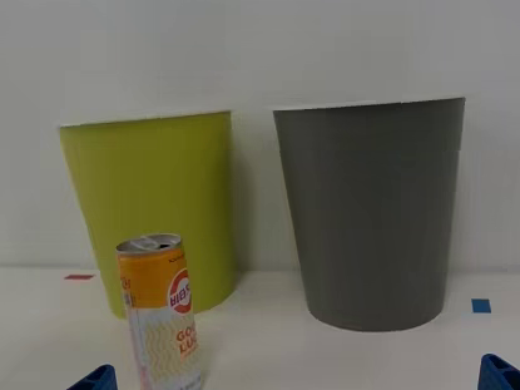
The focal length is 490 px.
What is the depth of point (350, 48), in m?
0.598
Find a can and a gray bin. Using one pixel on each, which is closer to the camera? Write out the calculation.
Can: at (156, 285), depth ≈ 37.5 cm
Gray bin: at (372, 212), depth ≈ 46.1 cm
Compare the depths: 37.5 < 46.1
Closer: can
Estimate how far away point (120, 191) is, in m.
0.514
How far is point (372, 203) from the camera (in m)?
0.457
